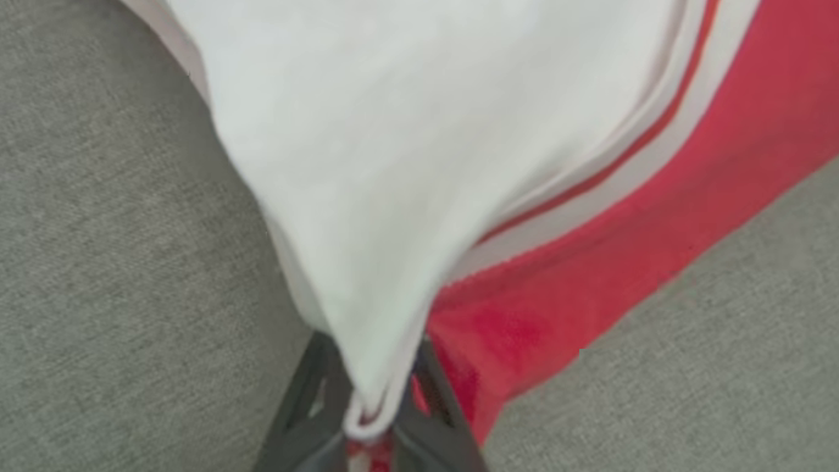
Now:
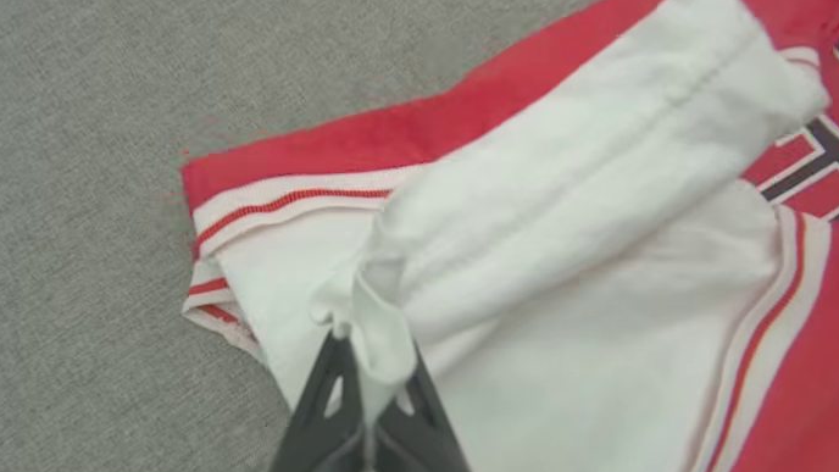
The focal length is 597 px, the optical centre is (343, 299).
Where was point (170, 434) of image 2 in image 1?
[54, 193]
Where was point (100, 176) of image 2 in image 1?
out of view
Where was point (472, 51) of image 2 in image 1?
out of view
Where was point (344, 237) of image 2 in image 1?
out of view
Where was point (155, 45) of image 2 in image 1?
out of view
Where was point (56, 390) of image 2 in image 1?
out of view
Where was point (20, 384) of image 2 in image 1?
out of view
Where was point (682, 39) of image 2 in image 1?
out of view
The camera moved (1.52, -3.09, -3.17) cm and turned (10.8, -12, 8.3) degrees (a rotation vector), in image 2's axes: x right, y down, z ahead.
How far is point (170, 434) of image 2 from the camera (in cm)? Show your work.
Match in image 1: (54, 193)
Lens distortion: small
Without the rotation = (54, 193) rotated by (-10.8, 12, -8.3) degrees = (195, 341)
Disparity in y = 341 − 434 = -93 px
Pixels from centre = 341 − 299 = 42 px
Depth = (focal length × move down − pixels from centre × move ahead) / disparity = (597 × (-3.09) − 42 × (-3.17)) / (-93) = (-1844.73 − (-133.14)) / (-93) = -1711.59 / (-93) = 18.4 cm
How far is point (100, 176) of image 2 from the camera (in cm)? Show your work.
Match in image 1: out of view, so can't triangulate
Depth ≈ 20.8 cm
